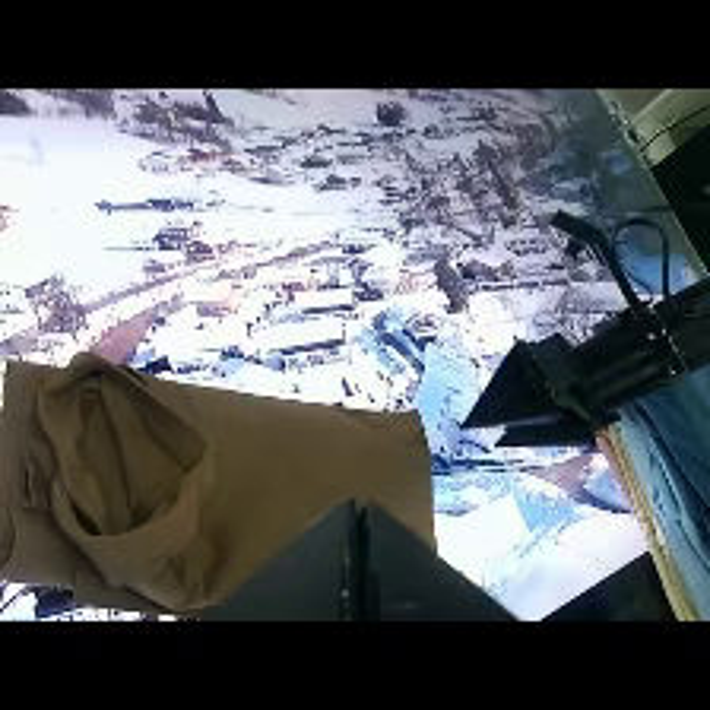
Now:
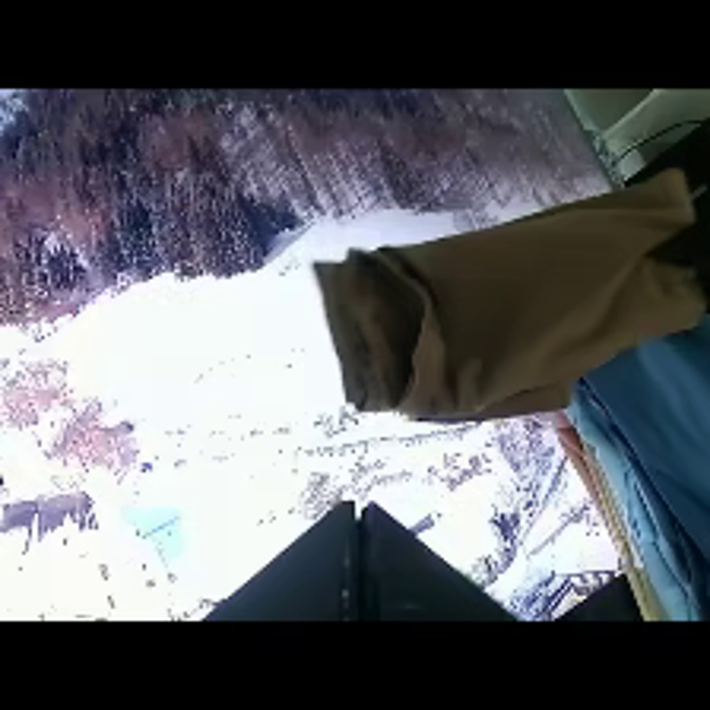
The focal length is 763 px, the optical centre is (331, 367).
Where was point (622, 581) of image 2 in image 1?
[647, 559]
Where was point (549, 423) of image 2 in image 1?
hidden
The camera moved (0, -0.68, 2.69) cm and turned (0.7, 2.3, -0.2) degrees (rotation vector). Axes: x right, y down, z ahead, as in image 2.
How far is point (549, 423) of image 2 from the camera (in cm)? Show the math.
Match in image 1: hidden, so can't triangulate
Depth by eye ≈ 77.4 cm
